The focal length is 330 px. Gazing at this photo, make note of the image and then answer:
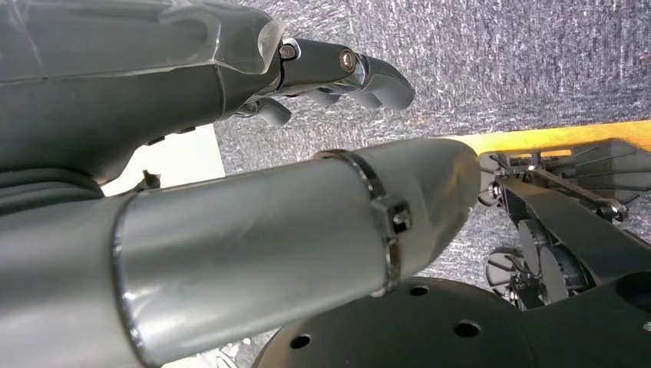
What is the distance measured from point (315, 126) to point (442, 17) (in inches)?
13.88

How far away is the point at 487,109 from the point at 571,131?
0.403ft

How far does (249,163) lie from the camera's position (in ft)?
3.194

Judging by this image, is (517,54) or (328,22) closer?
(517,54)

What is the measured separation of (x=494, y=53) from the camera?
0.514 meters

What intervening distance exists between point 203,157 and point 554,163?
0.921 m

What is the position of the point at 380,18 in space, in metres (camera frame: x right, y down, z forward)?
(0.097, -0.315, 0.610)

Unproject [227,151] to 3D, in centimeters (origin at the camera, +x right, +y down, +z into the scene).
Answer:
(-31.2, -11.1, 102.6)

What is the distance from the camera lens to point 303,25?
0.719m

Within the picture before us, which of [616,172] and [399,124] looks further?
[399,124]

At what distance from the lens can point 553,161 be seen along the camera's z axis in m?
0.490

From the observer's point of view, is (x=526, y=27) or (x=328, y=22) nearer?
(x=526, y=27)

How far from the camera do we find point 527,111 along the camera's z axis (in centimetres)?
50.8

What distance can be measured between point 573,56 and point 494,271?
0.374 meters

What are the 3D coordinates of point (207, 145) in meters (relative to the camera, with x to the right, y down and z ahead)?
(-0.381, -0.133, 1.043)

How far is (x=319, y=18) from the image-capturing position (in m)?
0.691

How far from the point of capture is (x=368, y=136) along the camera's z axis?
0.701 metres

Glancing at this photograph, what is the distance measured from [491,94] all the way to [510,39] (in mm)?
83

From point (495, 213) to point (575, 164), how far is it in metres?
0.151

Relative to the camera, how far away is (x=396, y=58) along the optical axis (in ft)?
2.012

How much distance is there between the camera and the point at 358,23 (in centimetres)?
64.1
